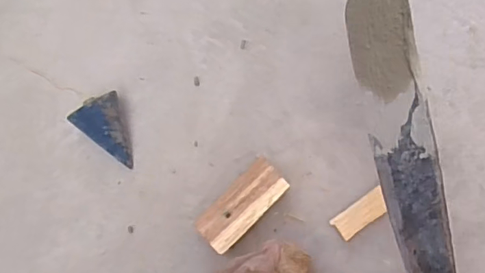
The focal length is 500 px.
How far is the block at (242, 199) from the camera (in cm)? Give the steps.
Edges: (206, 240), (276, 169)
True span ≈ 8.5 cm
Apparent span = √((276 − 206)² + (240 − 169)²) = 100 px
Depth = focal length × true span ÷ apparent span = 500 × 8.5 ÷ 100 = 42.5 cm
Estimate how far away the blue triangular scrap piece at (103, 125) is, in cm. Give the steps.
Edges: (68, 115), (133, 167)
True span ≈ 7.4 cm
Apparent span = √((133 − 68)² + (167 − 115)²) = 83 px
Depth = focal length × true span ÷ apparent span = 500 × 7.4 ÷ 83 = 44.6 cm
